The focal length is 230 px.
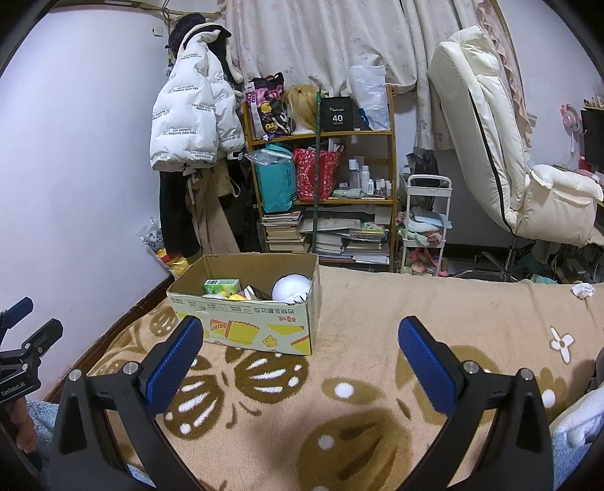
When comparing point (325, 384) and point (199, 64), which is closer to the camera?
point (325, 384)

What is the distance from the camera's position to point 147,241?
1032 mm

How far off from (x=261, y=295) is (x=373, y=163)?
1.03m

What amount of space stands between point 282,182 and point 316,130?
291 mm

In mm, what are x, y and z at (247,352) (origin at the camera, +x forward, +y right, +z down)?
(364, -92, 173)

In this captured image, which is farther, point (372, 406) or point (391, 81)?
point (391, 81)

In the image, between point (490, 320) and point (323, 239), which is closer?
point (490, 320)

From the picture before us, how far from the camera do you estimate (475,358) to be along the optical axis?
27.3 centimetres

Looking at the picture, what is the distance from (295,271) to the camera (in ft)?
1.44

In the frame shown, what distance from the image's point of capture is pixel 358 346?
14.01 inches

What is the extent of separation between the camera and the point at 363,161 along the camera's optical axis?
43.76 inches

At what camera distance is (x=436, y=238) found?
2.755 ft

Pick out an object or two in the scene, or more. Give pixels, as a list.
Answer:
- green packet (222,286)
- crumpled white tissue (583,290)

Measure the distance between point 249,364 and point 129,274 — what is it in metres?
1.11

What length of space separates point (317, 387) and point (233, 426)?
13.6cm

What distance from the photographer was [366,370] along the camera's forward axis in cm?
31.2

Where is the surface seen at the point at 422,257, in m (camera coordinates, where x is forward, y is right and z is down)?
(1.174, 0.675, 0.036)

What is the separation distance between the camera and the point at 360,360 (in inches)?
12.97
